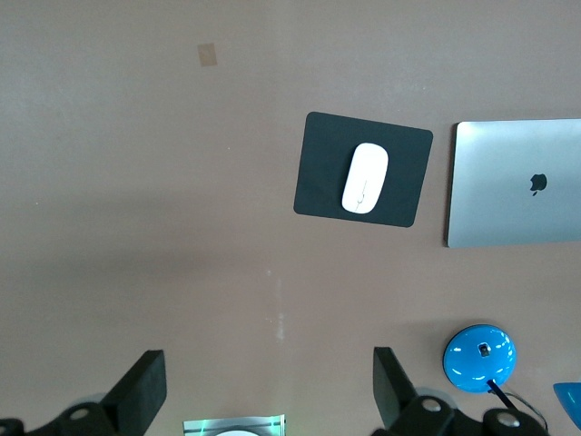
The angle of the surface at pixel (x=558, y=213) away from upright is 89°.
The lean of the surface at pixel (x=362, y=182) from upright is 87°.
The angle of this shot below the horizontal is 75°.
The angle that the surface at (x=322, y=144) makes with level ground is 0°.
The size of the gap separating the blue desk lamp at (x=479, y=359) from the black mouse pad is 23 cm.
